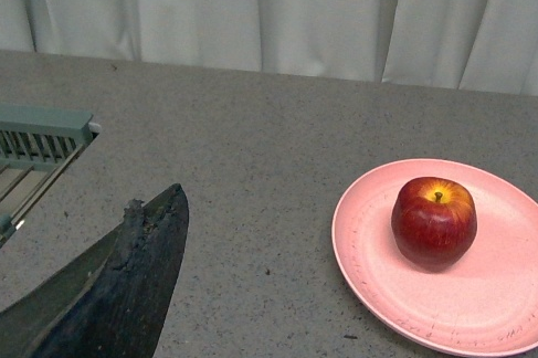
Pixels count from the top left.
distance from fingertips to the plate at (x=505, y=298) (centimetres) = 35.8
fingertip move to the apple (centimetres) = right by 8.2, down by 19.4 and forward by 20.6
